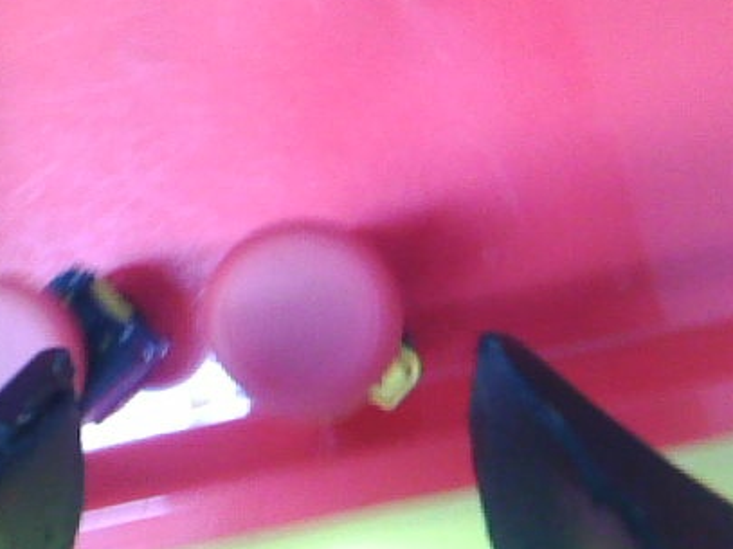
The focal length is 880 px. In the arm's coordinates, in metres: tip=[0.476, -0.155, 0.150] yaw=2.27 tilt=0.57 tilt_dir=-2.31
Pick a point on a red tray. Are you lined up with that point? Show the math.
Red tray: pixel (501, 17)
Spot straight below the gripper: (315, 395)
Offset right in the picture: about 0.051 m
Offset up in the picture: about 0.100 m
Picture right, in the arm's axes = (cos(yaw), sin(yaw)) = (cos(2.27), sin(2.27)) = (-0.644, 0.765)
Picture up, in the arm's axes = (-sin(yaw), cos(yaw)) = (-0.765, -0.644)
Move = offset right * picture right + offset up * picture up = 0.051 * (-0.644, 0.765) + 0.100 * (-0.765, -0.644) = (-0.109, -0.025) m
Goal = tip + move = (0.476, -0.155) + (-0.109, -0.025) = (0.367, -0.180) m
Distance to move = sqrt((-0.109)^2 + (-0.025)^2) = 0.112 m
Lined up (within 0.02 m)? 0.112 >= 0.02, so no
